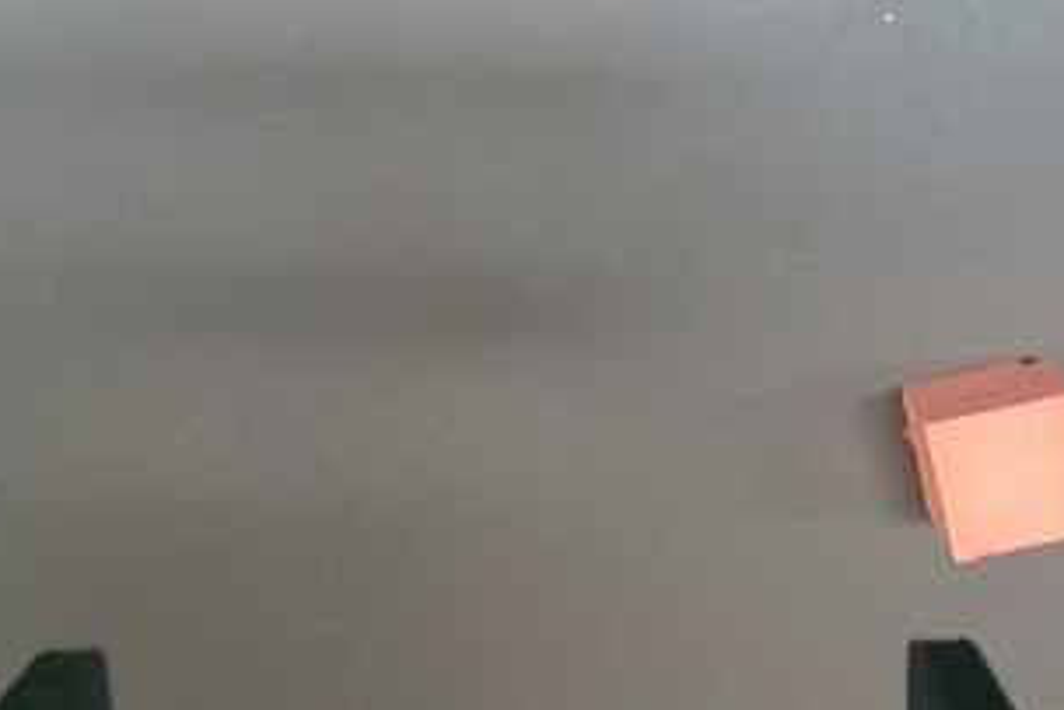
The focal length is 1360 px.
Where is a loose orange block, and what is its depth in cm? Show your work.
Pixel: (1002, 463)
Endpoints: (983, 364), (1022, 549)
Apparent size = sqrt((1022 - 983)^2 + (549 - 364)^2) = 189 px
Actual size ≈ 7.7 cm
Distance = focal length * actual size / apparent size = 1360 * 7.7 / 189 = 55.4 cm
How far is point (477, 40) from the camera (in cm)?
58.0
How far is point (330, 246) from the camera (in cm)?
59.7
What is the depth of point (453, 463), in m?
0.607
